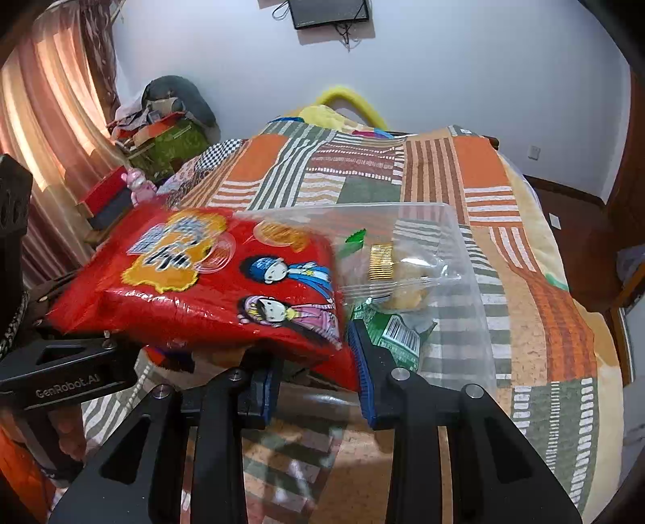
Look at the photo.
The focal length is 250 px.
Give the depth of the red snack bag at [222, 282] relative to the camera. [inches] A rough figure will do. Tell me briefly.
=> It's 4 in away.
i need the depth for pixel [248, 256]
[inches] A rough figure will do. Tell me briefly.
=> 4 in from the camera.
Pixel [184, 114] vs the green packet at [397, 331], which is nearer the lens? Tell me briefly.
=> That would be the green packet at [397, 331].
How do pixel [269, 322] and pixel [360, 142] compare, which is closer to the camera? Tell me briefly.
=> Looks like pixel [269, 322].
